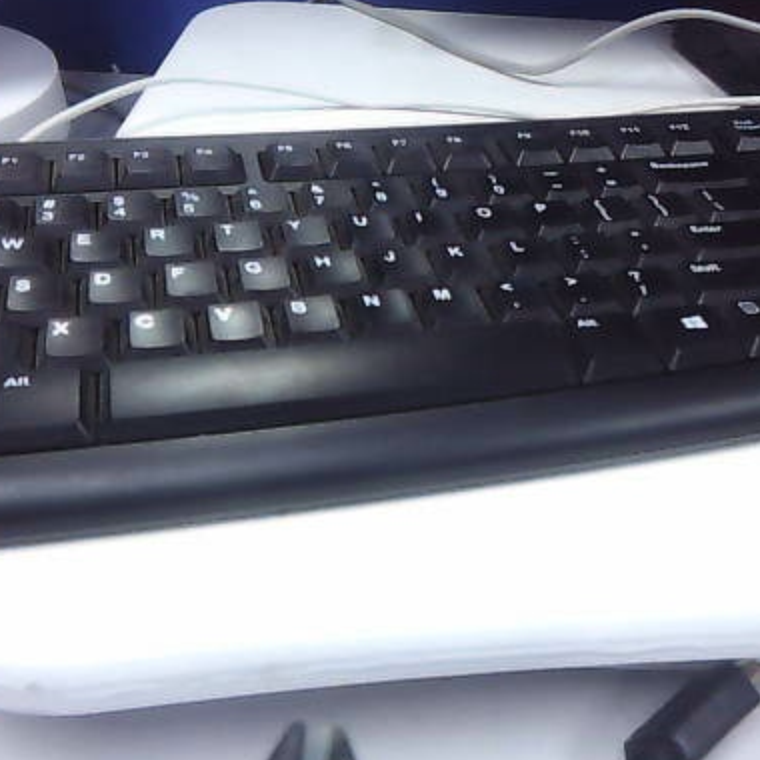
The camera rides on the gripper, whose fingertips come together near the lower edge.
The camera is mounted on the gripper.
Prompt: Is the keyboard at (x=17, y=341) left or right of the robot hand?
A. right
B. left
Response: B. left

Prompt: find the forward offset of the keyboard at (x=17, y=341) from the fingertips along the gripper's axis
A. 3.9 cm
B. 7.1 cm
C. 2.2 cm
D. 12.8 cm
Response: D. 12.8 cm

